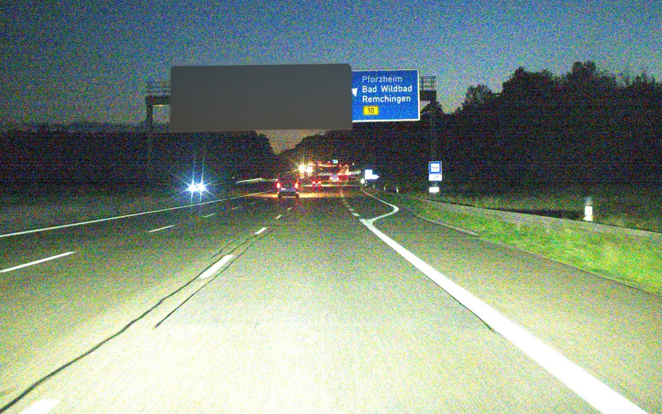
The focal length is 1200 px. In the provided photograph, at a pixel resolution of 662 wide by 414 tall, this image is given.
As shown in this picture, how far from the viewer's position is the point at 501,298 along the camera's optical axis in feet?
52.0

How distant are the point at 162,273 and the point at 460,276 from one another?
15.9 feet

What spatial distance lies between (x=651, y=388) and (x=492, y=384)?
1.19m

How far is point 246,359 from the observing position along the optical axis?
33.0ft

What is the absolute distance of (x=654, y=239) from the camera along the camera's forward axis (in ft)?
66.4

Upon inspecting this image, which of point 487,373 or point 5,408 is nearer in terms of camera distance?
point 5,408

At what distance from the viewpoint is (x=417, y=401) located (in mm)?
8292

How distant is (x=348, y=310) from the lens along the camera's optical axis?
553 inches

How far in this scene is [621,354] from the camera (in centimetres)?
1076

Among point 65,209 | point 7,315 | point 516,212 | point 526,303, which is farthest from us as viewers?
point 65,209

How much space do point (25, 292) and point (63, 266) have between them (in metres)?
4.62

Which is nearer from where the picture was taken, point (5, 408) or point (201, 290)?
point (5, 408)

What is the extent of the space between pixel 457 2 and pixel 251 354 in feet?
234

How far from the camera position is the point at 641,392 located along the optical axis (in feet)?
28.8

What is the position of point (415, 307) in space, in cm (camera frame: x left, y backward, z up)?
(-101, -1445, -121)

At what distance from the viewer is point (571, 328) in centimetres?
1270

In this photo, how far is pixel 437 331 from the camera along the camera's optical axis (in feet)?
40.4

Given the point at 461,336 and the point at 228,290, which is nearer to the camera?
the point at 461,336

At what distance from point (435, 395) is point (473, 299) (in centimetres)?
730

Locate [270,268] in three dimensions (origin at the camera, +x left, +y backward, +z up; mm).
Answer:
(1036, -20673, -1050)

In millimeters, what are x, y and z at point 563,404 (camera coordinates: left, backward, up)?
(-1600, -8269, -1346)

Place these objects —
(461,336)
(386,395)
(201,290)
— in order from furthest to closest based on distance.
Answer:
(201,290), (461,336), (386,395)

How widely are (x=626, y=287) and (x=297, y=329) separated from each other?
287 inches
